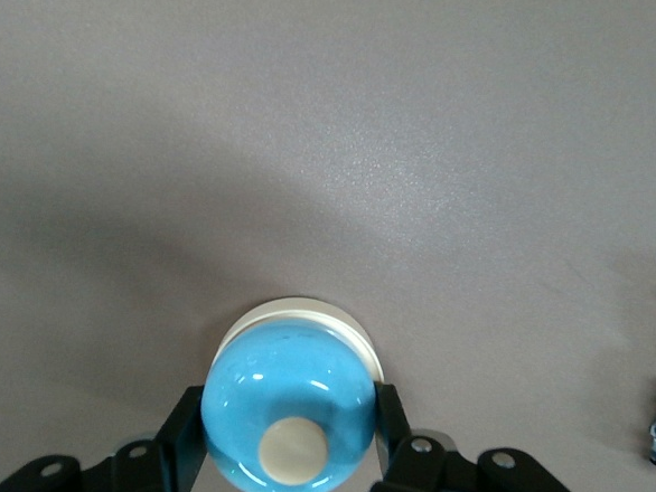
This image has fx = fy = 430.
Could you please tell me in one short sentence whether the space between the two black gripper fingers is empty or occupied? The space between the fingers is occupied.
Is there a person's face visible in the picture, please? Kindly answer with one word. No
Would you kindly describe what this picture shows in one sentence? A shiny blue dome with a cream button and a cream base sits between two black gripper fingers over a plain grey surface.
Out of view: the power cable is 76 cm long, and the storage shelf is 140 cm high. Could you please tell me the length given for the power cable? 76 cm
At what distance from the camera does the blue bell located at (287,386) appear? Around 124 mm
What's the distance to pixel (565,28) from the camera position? Around 157 mm
